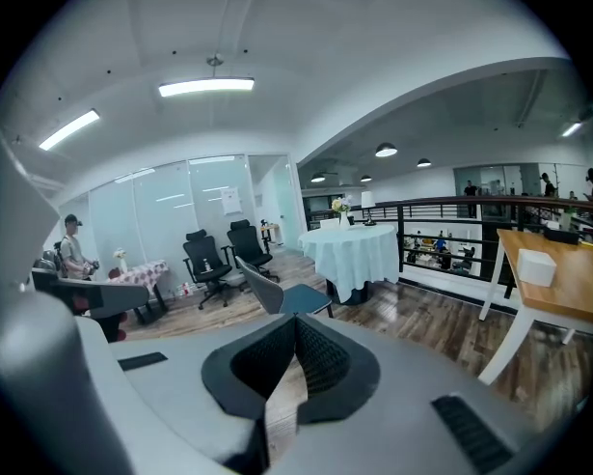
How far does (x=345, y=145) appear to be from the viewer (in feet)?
15.630

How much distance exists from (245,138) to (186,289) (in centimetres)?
303.9

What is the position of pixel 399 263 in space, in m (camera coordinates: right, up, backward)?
(1.314, -0.320, -1.612)

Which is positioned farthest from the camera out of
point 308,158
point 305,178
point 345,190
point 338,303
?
point 345,190

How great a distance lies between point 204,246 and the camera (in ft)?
7.030

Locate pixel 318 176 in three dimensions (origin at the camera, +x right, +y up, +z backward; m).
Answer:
(0.851, 2.364, -5.351)

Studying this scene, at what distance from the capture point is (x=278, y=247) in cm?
432.3

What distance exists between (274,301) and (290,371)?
0.630 meters

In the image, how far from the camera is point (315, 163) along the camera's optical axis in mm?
5875

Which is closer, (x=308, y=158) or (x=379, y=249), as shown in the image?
(x=379, y=249)

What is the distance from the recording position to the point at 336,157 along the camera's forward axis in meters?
5.803

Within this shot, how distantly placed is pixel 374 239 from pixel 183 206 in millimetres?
2843

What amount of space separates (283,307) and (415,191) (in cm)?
667.5

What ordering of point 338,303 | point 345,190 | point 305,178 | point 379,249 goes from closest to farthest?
point 379,249, point 338,303, point 305,178, point 345,190

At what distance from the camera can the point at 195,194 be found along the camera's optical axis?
2.229 m

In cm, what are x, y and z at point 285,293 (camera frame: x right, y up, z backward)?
(-8.4, -43.8, -110.4)

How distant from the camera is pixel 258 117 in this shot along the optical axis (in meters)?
2.643

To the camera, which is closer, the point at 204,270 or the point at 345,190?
the point at 204,270

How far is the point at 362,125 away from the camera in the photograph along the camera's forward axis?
1.685 metres

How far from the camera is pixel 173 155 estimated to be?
77.82 inches

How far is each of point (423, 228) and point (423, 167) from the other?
240.6cm

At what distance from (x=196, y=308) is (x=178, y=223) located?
1446 mm
